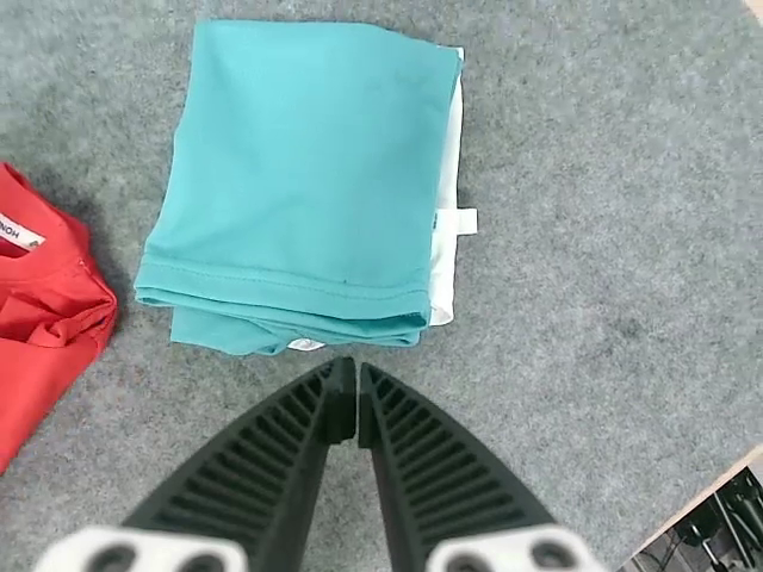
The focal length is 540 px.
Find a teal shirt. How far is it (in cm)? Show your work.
Location: (311, 179)
Opposite edges: (283, 349), (360, 24)
Span in pixels = √((360 − 283)² + (349 − 24)²) = 334 px
Physical span ≈ 17.1 cm
Depth = focal length × physical span / span in pixels = 540 × 17.1 / 334 = 27.6 cm
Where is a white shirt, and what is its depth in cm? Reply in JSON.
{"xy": [452, 179], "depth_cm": 29.3}
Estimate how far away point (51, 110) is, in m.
0.30
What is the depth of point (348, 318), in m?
0.26
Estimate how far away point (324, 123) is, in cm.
27.6
